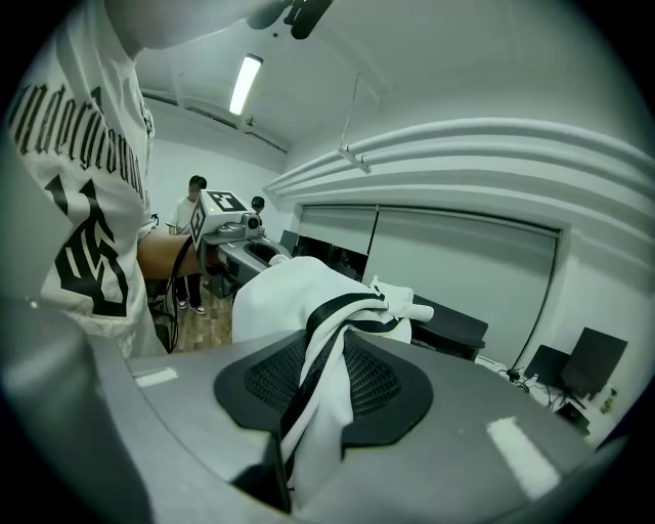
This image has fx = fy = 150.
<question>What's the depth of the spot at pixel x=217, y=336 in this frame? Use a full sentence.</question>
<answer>The scene depth at the spot at pixel x=217, y=336 is 4.4 ft.</answer>
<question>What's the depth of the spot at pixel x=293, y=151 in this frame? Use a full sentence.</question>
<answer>The scene depth at the spot at pixel x=293, y=151 is 9.8 ft.</answer>
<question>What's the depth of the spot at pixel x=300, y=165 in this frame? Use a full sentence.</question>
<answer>The scene depth at the spot at pixel x=300, y=165 is 8.7 ft.</answer>
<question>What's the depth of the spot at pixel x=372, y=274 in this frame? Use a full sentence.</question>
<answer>The scene depth at the spot at pixel x=372, y=274 is 5.6 ft.</answer>
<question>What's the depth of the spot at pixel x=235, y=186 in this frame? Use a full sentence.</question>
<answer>The scene depth at the spot at pixel x=235, y=186 is 9.1 ft.</answer>
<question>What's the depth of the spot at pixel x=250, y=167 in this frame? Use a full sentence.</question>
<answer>The scene depth at the spot at pixel x=250, y=167 is 9.4 ft.</answer>
